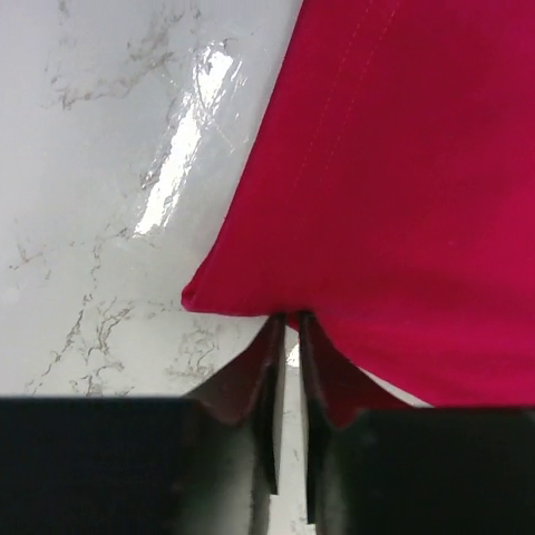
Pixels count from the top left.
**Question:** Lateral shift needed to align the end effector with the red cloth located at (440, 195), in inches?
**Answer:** 1.9 inches right.

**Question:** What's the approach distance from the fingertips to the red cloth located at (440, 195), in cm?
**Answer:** 2.4 centimetres.

